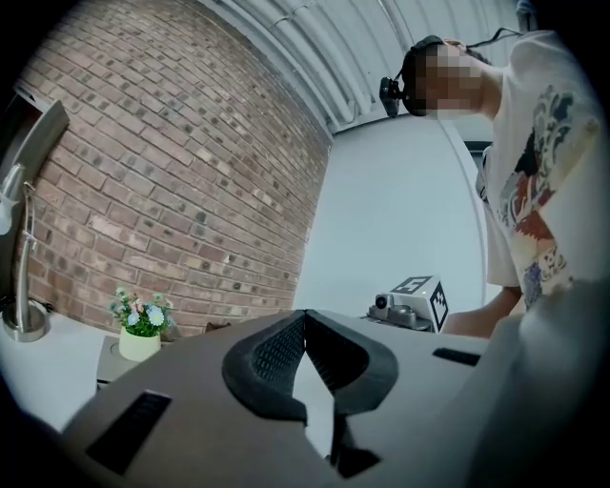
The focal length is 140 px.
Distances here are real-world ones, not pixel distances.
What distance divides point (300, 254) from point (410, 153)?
113.6 cm

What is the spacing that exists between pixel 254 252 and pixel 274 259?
0.445 feet

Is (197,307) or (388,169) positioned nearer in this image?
(197,307)

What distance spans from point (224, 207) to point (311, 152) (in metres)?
0.854

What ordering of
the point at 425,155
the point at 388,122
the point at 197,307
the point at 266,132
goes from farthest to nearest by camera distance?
the point at 388,122 > the point at 425,155 > the point at 266,132 > the point at 197,307

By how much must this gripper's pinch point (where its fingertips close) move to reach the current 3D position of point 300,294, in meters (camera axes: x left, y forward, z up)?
(0.024, 0.826, -0.307)

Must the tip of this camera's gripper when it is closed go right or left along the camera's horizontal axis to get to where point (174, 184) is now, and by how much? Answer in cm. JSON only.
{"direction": "left", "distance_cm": 48.2}

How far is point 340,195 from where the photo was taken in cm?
106.5

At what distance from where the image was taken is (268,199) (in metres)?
0.765

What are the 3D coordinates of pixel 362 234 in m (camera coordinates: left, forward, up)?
(-0.374, 0.867, 0.036)

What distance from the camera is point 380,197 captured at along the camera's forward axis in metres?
0.882

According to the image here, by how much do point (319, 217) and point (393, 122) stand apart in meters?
1.255

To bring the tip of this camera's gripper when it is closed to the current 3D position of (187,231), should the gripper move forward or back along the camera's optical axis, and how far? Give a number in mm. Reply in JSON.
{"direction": "forward", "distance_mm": 350}

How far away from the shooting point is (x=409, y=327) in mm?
131

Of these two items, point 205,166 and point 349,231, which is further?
point 349,231

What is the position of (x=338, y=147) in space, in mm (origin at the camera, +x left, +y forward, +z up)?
(-361, 1290, 948)

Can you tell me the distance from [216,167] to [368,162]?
1088 mm

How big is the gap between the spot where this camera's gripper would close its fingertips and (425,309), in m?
0.139

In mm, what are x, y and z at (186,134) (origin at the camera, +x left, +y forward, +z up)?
(471, 405, 427)

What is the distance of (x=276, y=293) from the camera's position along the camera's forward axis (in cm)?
82.9

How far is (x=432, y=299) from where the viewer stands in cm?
13.2

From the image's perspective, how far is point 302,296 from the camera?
92.1 centimetres

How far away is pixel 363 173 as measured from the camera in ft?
3.357

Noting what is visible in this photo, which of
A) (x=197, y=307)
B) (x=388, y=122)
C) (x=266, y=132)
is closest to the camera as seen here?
(x=197, y=307)

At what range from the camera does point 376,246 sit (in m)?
0.799

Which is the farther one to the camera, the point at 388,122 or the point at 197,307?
the point at 388,122

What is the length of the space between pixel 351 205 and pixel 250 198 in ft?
2.241
